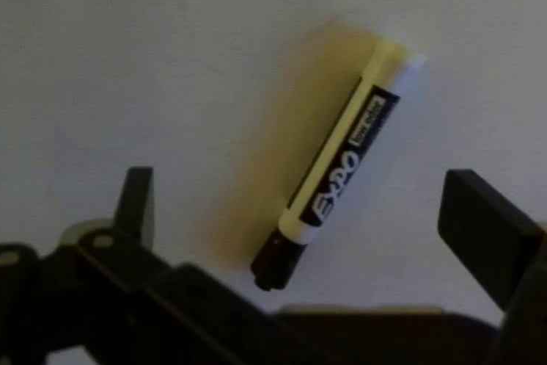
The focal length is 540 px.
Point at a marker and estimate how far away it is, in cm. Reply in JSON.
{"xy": [391, 69], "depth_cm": 21.5}
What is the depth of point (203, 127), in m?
0.24
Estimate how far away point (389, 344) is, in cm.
8.8
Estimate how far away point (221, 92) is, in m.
0.23
